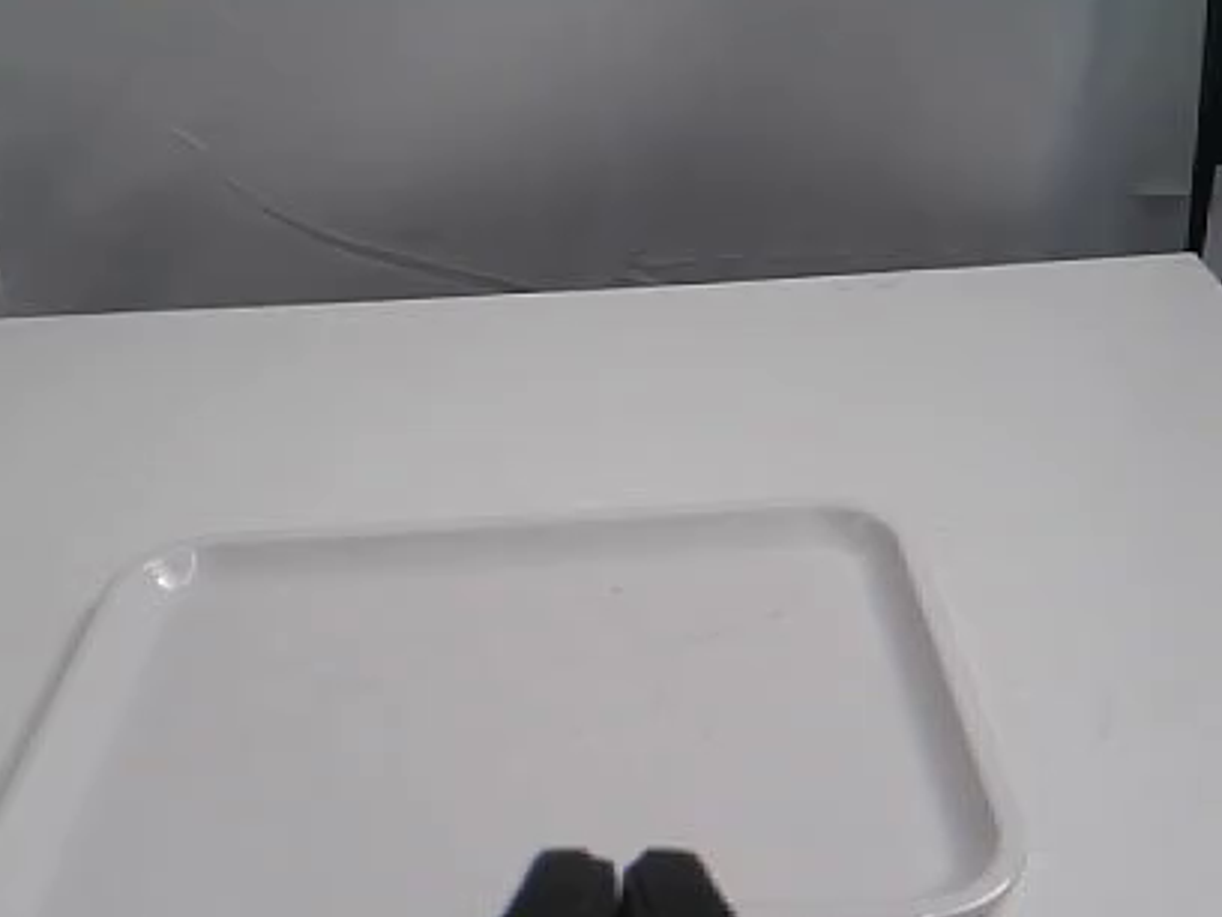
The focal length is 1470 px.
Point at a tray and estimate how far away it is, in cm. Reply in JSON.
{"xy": [513, 714], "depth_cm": 43.5}
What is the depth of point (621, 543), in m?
0.506
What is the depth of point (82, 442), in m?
0.599
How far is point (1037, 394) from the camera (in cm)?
59.2
